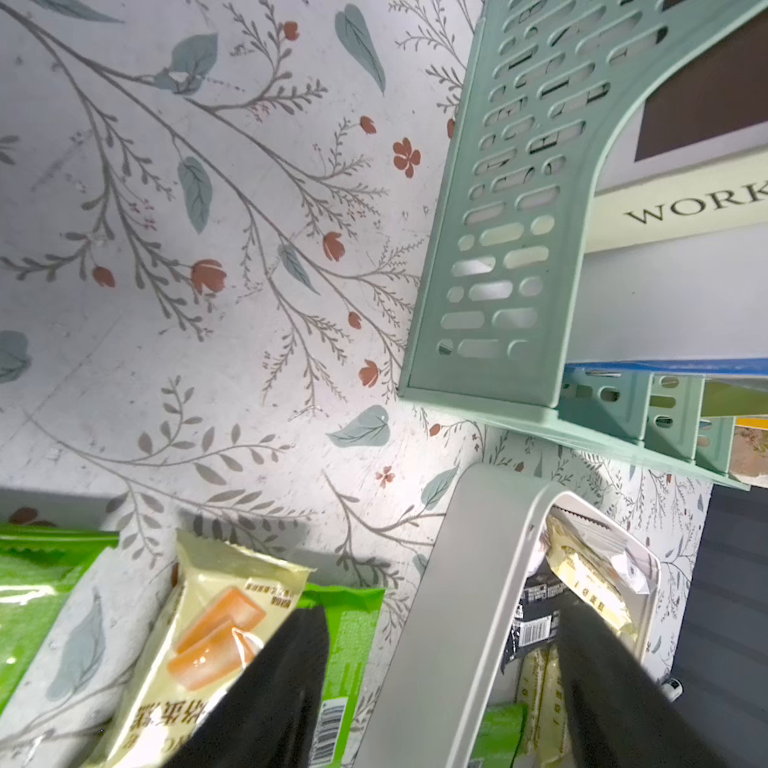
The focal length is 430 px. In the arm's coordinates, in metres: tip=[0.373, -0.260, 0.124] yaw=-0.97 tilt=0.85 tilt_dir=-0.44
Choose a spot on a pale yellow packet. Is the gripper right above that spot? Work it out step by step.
Pale yellow packet: at (239, 590)
Where the gripper would land: (248, 505)
Gap right in the picture ≈ -0.010 m
Gap up in the picture ≈ -0.022 m
Picture right, in the arm's axes = (cos(yaw), sin(yaw)) = (cos(-0.97), sin(-0.97)) = (0.565, -0.825)
Picture up, in the arm's axes = (-sin(yaw), cos(yaw)) = (0.825, 0.565)
Move = gap right * picture right + gap up * picture up = -0.010 * (0.565, -0.825) + (-0.022) * (0.825, 0.565) = (-0.024, -0.004) m
Goal = tip + move = (0.373, -0.260) + (-0.024, -0.004) = (0.349, -0.264) m
Distance to move = sqrt((-0.024)^2 + (-0.004)^2) = 0.024 m
Lined up (within 0.02 m)? 0.024 >= 0.02, so no
